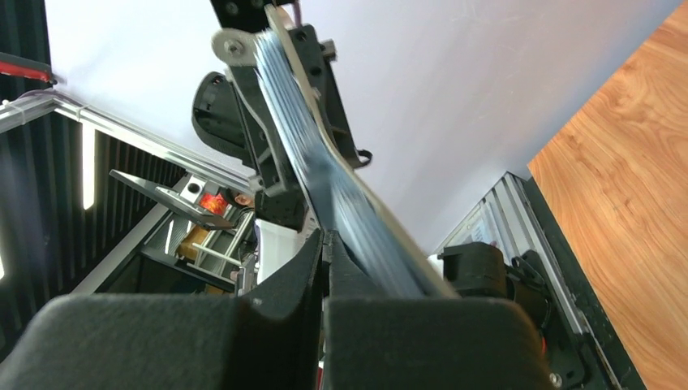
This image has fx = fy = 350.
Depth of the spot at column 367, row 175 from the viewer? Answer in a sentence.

Seen from the camera, the spot at column 367, row 175 lies at a depth of 29.6 in.

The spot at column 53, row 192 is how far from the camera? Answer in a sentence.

From the viewpoint of this photo, the spot at column 53, row 192 is 113.7 in away.

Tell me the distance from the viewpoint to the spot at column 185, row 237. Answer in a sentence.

The spot at column 185, row 237 appears at a camera distance of 163.6 in.

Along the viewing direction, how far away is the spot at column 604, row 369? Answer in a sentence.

Along the camera's viewing axis, the spot at column 604, row 369 is 14.4 in out.

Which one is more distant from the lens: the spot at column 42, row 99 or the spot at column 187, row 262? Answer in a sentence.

Seen from the camera, of the spot at column 42, row 99 and the spot at column 187, row 262 the further one is the spot at column 187, row 262.

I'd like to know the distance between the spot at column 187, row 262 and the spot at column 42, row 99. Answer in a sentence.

Between the spot at column 187, row 262 and the spot at column 42, row 99, the distance is 150.5 in.

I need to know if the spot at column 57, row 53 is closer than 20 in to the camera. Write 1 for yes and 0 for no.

0

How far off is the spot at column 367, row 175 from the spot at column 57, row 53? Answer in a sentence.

Measured in 3D, the distance from the spot at column 57, row 53 to the spot at column 367, row 175 is 26.4 in.

